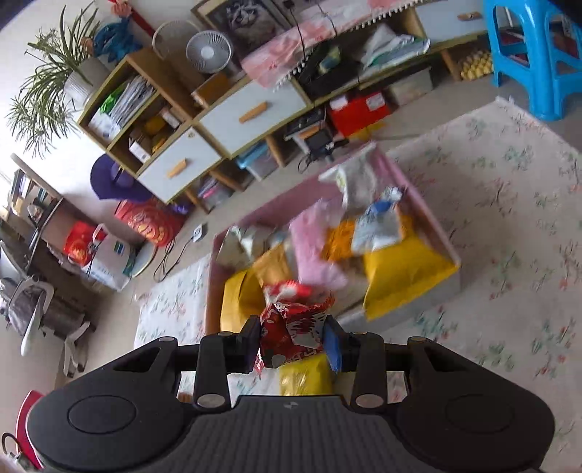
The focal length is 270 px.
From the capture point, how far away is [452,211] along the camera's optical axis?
0.784ft

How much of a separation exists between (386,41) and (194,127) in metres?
0.790

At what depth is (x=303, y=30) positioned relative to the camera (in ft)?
2.269

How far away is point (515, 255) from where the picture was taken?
179 millimetres

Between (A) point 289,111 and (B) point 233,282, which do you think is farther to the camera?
(A) point 289,111

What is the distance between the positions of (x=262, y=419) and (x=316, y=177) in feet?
0.984

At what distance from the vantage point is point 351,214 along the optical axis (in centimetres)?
27.6

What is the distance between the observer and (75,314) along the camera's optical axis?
168.9 centimetres

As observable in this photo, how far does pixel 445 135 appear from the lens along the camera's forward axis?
293 mm

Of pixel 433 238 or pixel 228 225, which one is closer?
pixel 433 238

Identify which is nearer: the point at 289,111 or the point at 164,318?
the point at 164,318

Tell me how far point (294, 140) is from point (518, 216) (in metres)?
1.021

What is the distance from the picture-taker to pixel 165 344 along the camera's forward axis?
0.277 feet

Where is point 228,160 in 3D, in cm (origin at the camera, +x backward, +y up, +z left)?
(-110.6, 42.3, 27.8)

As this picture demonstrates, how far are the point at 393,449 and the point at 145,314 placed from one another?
0.548 meters

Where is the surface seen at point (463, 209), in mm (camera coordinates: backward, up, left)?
(-232, 49, -174)

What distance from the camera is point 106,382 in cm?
5.3
